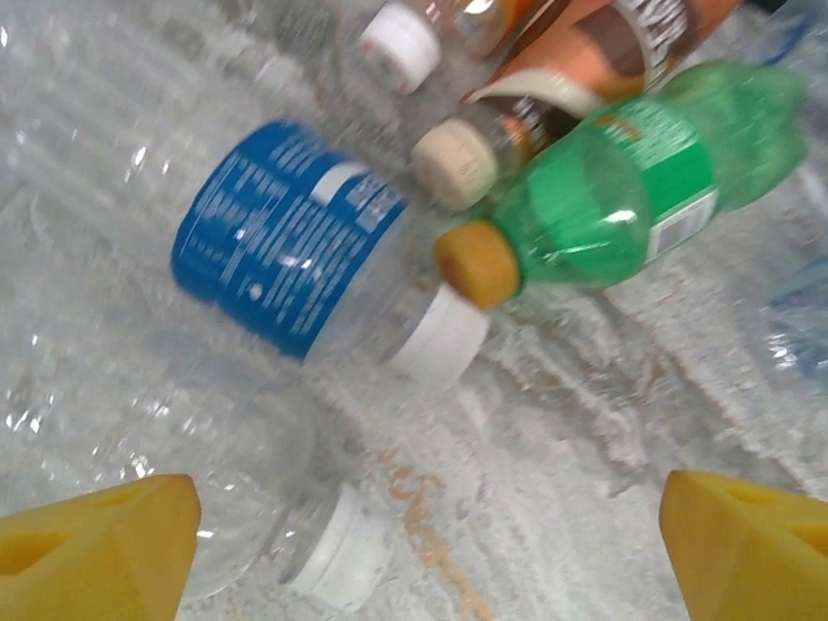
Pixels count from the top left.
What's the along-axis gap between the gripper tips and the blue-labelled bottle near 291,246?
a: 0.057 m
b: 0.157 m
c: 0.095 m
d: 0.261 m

a

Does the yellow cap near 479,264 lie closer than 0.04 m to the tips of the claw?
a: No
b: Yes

a

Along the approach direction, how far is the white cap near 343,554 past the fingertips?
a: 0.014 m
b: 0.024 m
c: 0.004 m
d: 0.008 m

b

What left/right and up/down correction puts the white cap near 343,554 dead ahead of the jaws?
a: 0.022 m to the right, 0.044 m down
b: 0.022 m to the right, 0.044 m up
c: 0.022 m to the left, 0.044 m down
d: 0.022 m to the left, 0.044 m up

c

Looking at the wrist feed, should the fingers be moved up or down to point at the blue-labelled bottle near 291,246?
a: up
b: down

a

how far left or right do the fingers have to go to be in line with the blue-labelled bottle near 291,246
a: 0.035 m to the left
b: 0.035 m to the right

a

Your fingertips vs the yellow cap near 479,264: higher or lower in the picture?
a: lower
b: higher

a

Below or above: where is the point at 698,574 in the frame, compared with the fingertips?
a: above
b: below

b

